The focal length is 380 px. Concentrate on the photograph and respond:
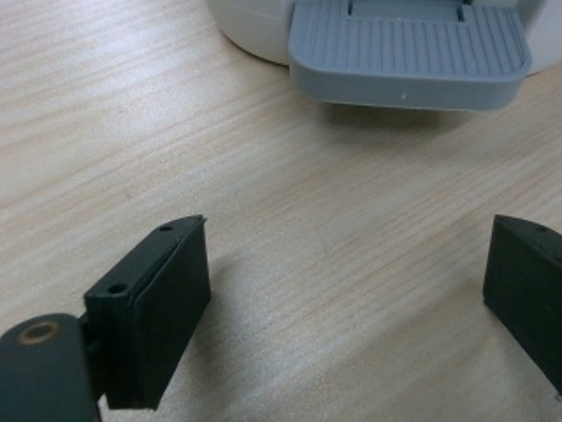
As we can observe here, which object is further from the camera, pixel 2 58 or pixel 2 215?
pixel 2 58

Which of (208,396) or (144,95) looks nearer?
(208,396)

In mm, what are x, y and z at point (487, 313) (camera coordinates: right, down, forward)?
(61, 30, 107)

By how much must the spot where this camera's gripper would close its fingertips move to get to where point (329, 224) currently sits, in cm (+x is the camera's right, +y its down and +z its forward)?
(-0.4, -0.3, 1.1)

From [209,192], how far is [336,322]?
6.0 cm

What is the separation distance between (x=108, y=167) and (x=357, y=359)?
10.4 centimetres

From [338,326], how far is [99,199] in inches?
3.45

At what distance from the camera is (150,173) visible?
136 mm

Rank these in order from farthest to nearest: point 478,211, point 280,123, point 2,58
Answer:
point 2,58 > point 280,123 > point 478,211

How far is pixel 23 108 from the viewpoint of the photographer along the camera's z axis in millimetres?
153

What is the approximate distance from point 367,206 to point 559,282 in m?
0.065

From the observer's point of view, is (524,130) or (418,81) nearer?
(418,81)

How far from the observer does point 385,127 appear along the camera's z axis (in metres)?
0.140

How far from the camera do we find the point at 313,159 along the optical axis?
135 mm

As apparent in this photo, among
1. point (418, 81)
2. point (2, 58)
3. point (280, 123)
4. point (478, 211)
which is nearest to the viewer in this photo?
point (418, 81)

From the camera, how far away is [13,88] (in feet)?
0.519

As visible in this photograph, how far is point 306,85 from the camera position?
0.107 metres

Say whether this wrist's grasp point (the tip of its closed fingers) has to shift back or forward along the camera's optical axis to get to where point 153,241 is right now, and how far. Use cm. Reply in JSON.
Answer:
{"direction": "back", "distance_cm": 3.0}

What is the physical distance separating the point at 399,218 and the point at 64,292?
0.105m

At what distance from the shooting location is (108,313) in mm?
65

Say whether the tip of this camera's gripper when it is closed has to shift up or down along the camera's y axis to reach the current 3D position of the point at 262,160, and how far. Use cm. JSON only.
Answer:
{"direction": "up", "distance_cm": 2.5}

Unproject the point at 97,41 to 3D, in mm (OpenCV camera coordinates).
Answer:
(-78, -72, 170)

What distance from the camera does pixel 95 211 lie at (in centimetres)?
13.0

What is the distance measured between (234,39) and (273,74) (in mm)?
20

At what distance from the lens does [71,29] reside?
17.4cm

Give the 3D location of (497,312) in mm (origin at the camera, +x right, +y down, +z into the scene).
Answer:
(57, 27, 96)

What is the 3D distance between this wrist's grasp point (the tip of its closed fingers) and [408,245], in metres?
0.021
